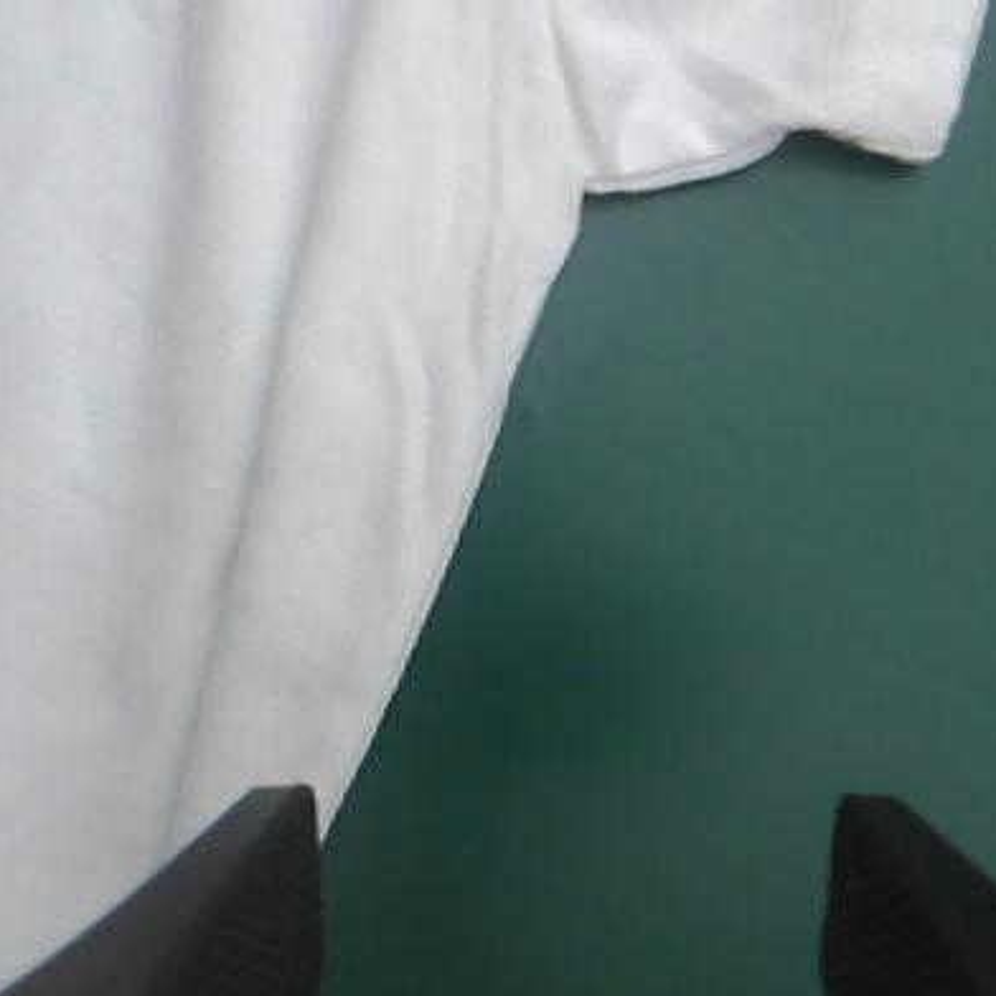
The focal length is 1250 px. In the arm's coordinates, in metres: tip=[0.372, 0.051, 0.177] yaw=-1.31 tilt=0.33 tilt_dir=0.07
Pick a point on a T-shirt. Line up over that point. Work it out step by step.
T-shirt: at (148, 293)
Where the gripper would land: (531, 719)
Offset right in the picture ~ -0.063 m
Offset up in the picture ~ 0.070 m
Picture right, in the arm's axes = (cos(yaw), sin(yaw)) = (cos(-1.31), sin(-1.31)) = (0.258, -0.966)
Picture up, in the arm's axes = (-sin(yaw), cos(yaw)) = (0.966, 0.258)
Move = offset right * picture right + offset up * picture up = -0.063 * (0.258, -0.966) + 0.070 * (0.966, 0.258) = (0.051, 0.079) m
New position = tip + move = (0.372, 0.051) + (0.051, 0.079) = (0.423, 0.130) m
Distance to move = sqrt(0.051**2 + 0.079**2) = 0.094 m
Lined up before moving (within 0.02 m)? 0.094 >= 0.02, so no
